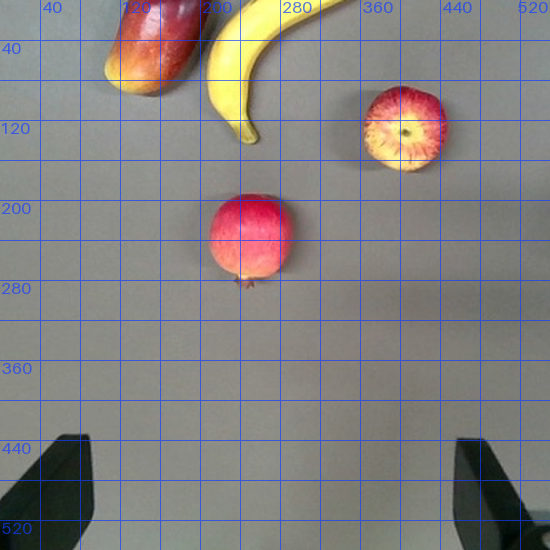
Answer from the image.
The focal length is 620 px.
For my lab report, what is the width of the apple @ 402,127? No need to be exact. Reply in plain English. roughly 72mm
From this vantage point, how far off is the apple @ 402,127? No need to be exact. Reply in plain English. Roughly 528mm.
